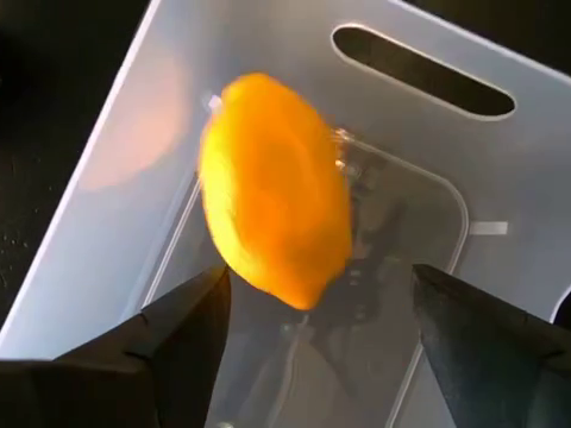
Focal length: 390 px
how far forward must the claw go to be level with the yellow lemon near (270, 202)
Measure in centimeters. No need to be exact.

1 cm forward.

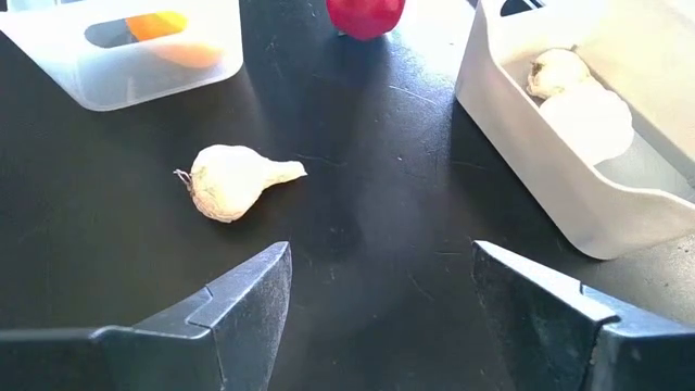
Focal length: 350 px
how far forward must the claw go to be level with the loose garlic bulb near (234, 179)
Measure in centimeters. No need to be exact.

9 cm forward.

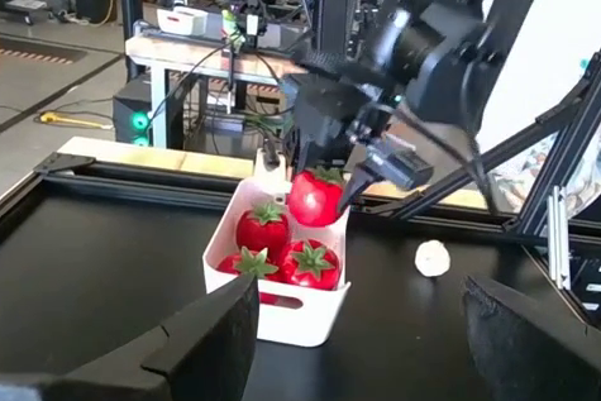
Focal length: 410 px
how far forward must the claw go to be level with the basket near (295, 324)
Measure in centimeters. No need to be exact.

24 cm forward.

